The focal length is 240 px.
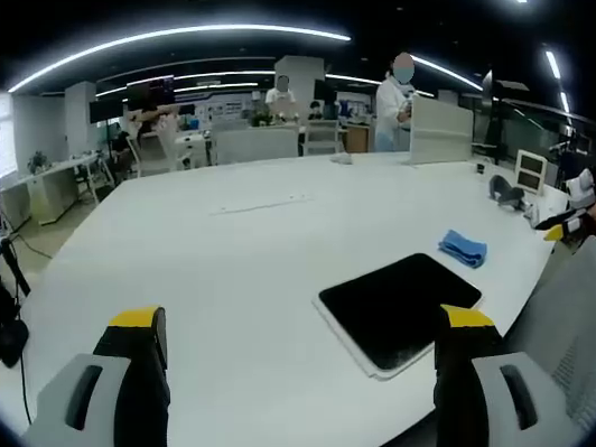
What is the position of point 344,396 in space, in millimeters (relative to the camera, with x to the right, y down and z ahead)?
(49, 184, 200)

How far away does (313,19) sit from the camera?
313.4cm

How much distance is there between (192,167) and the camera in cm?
210.5

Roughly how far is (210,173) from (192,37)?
439.4 centimetres

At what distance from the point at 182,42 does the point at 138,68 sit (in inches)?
53.83

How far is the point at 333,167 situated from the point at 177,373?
3.505 feet

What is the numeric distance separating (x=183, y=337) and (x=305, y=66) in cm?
619.5

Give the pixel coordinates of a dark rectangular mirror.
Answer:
[397,307]

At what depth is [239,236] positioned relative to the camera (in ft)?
1.731

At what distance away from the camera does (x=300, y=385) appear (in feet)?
0.708

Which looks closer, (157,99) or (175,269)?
(175,269)

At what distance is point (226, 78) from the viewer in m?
5.345

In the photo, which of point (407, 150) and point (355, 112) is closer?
point (407, 150)

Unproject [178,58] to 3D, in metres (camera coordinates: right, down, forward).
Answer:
(-2.735, -3.708, 3.927)

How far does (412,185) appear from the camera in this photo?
0.849 meters

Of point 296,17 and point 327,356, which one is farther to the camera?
point 296,17

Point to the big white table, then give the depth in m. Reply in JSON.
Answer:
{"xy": [232, 262], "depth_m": 0.436}

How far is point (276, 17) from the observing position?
2984mm

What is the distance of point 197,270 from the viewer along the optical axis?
0.414 m
